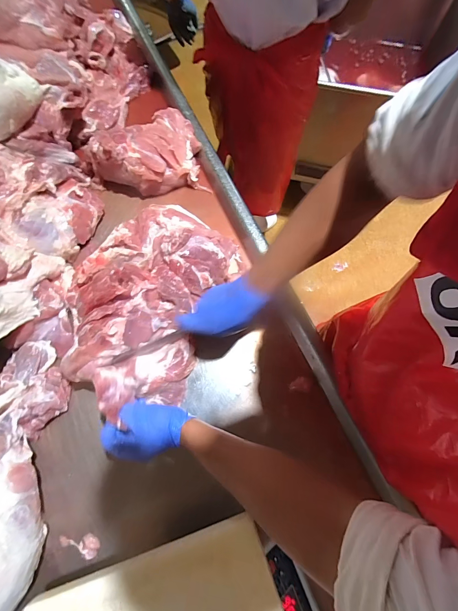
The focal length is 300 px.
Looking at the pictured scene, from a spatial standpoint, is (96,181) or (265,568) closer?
(265,568)

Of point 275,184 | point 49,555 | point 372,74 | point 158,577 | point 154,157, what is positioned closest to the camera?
point 158,577

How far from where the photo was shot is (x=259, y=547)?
0.375 m

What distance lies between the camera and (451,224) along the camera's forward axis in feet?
0.415

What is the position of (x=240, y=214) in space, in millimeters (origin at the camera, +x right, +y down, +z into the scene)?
(24, -196, 639)

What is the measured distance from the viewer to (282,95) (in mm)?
762

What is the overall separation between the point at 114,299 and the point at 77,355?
109 mm

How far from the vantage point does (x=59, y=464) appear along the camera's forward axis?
0.564m

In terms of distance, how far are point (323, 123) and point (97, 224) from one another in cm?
90.4

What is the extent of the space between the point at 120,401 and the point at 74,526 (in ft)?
0.873

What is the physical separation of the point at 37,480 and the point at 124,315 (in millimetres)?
319

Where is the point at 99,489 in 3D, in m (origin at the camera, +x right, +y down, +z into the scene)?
(-0.235, 0.333, 0.537)

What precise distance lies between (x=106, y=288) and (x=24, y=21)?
617 mm

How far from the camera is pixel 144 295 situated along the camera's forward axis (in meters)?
0.515

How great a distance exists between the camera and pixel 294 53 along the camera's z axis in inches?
26.72

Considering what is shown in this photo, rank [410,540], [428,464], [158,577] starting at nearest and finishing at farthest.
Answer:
[410,540] < [428,464] < [158,577]

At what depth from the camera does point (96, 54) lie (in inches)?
27.52

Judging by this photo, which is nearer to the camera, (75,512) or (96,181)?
(75,512)

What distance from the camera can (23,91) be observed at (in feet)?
1.837

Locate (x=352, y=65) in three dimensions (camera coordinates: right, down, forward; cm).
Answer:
(55.4, -107.6, 133.0)

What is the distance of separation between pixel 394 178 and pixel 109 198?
1.954 ft

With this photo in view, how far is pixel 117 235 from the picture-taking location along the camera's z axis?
0.551 metres

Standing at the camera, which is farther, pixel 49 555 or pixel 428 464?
pixel 49 555
